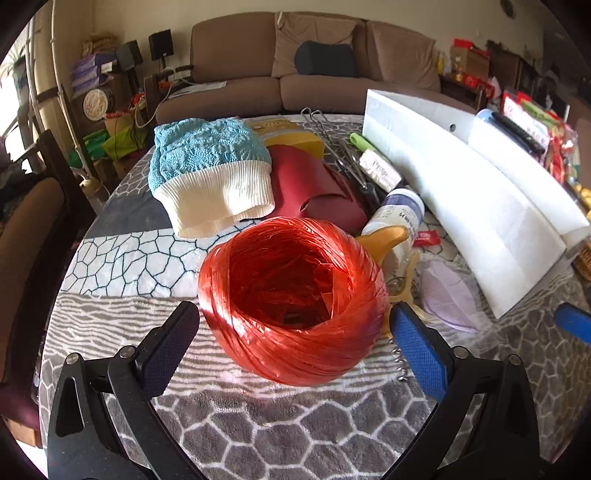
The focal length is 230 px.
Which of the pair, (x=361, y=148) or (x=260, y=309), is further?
(x=361, y=148)

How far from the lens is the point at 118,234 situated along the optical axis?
234mm

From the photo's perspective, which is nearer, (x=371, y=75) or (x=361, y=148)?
(x=361, y=148)

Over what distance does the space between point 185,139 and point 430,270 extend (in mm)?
280

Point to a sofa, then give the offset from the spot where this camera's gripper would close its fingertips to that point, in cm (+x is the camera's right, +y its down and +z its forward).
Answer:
(320, 94), offset (11.6, -66.6, 72.3)

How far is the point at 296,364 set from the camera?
3.20 inches

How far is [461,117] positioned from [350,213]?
449 millimetres

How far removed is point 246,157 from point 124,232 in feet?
0.655

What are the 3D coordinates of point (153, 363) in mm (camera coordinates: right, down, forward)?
(-50, 45, 61)

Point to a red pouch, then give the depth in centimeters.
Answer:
(314, 185), 17.4 centimeters

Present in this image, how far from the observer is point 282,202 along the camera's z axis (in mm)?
172

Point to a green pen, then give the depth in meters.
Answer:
(362, 142), 0.357 meters

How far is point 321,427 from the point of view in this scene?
0.365 ft

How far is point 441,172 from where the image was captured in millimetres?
205

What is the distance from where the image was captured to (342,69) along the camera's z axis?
1007 mm

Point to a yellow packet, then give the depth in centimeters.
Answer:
[292, 135], 26.8 centimeters

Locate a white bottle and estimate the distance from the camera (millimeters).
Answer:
[399,218], 180 millimeters

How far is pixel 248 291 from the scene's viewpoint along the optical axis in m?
0.124

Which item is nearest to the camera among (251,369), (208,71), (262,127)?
(251,369)

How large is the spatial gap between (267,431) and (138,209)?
0.308 m

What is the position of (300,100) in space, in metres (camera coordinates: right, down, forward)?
(0.028, -0.594, 0.860)

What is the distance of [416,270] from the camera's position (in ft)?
0.635

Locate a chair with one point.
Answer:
(26, 229)
